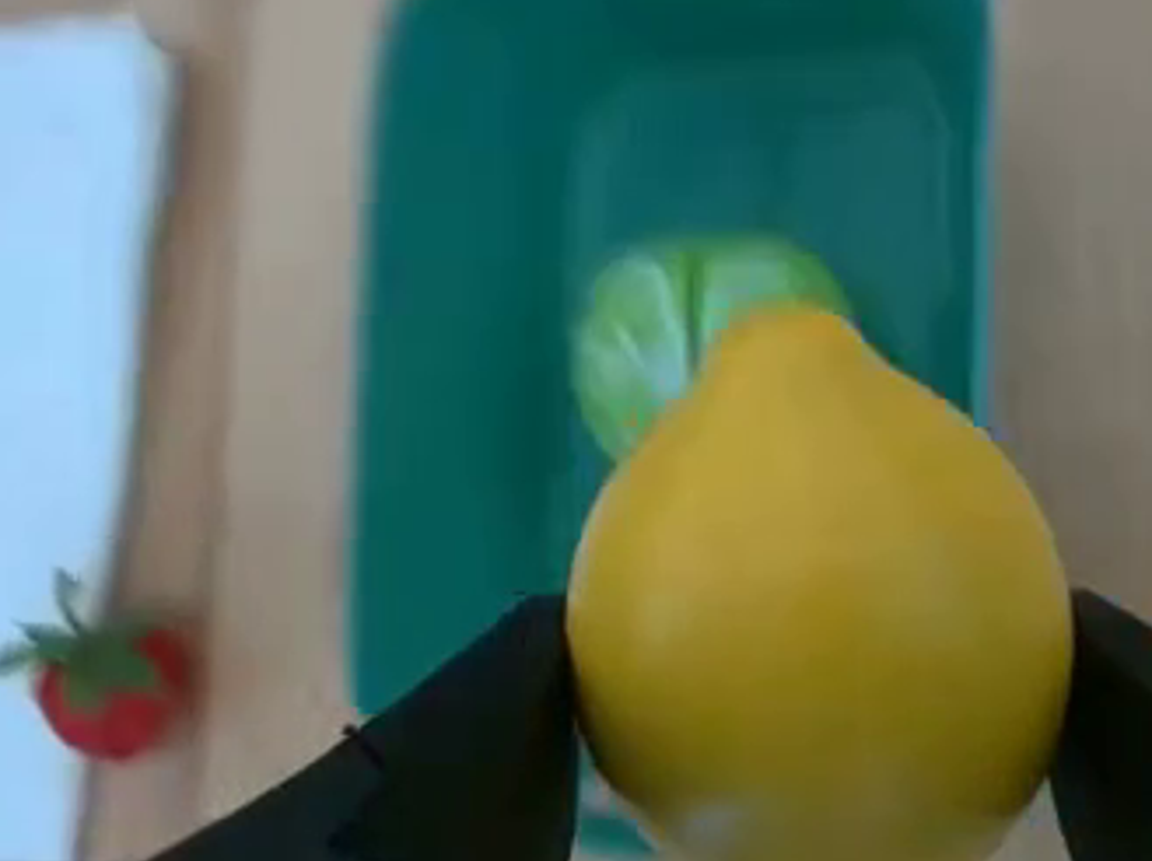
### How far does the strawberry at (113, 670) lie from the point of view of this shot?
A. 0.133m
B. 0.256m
B

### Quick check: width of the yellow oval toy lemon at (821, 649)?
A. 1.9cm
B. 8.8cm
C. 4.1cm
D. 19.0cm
C

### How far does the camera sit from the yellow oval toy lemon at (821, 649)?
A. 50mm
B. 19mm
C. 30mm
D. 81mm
D

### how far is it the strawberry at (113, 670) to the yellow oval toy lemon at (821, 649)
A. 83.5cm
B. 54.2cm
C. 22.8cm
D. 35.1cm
C

